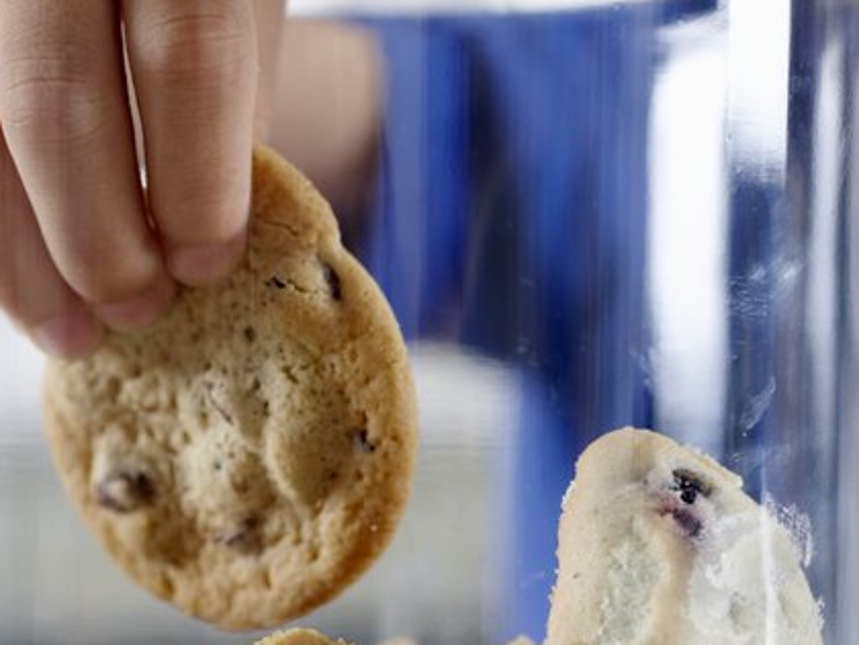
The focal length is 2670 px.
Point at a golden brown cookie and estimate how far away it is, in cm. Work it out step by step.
Position in the image: (246, 426)
Edge pixels: (176, 603), (328, 205)
Size in the image = sqrt((328 - 176)**2 + (603 - 205)**2) = 426 px
Actual size ~ 5.4 cm
Depth = focal length * actual size / size in the image = 2670 * 5.4 / 426 = 33.8 cm
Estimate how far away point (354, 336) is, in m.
0.335
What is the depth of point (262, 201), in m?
0.336
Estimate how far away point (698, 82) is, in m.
0.349
